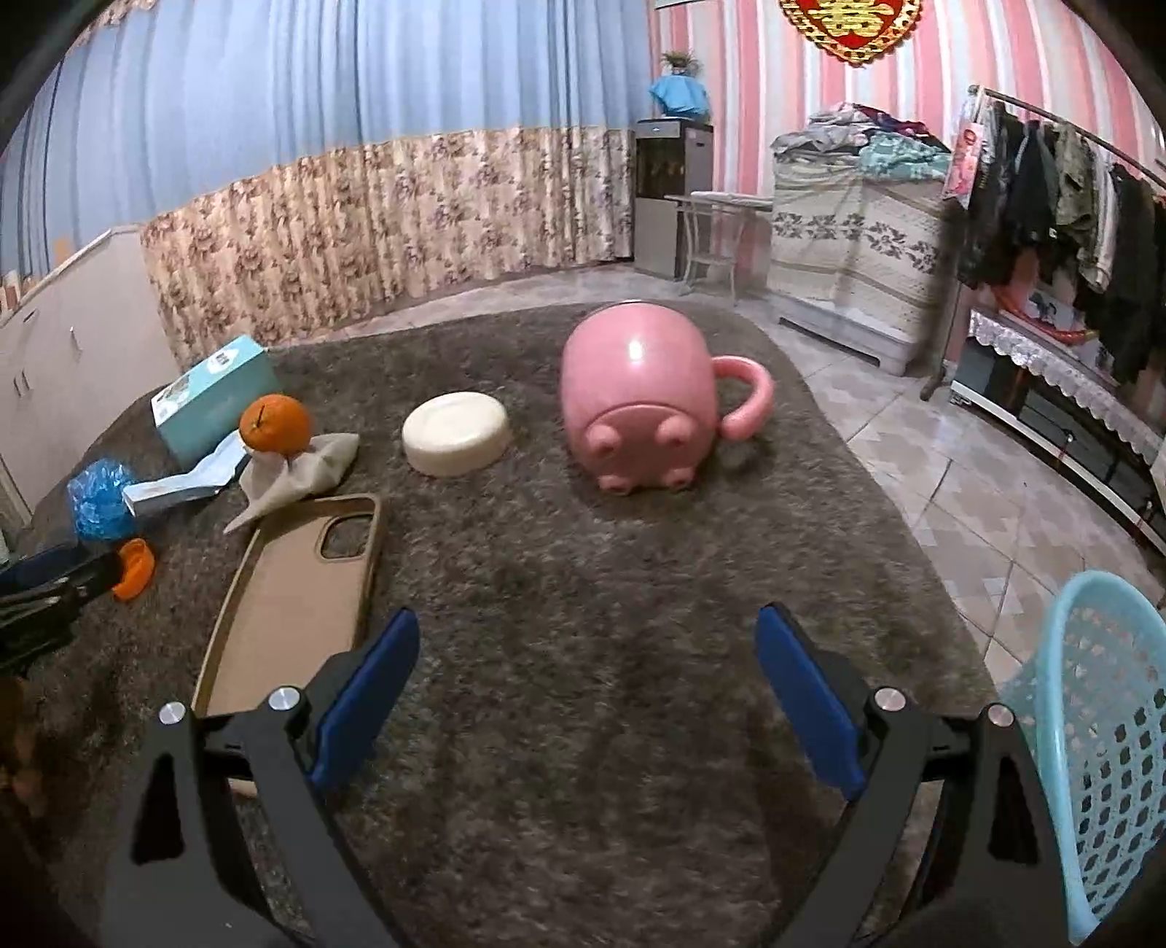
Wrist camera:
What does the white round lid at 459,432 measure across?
2.3 inches
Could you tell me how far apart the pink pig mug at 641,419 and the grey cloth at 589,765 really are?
5.1 inches
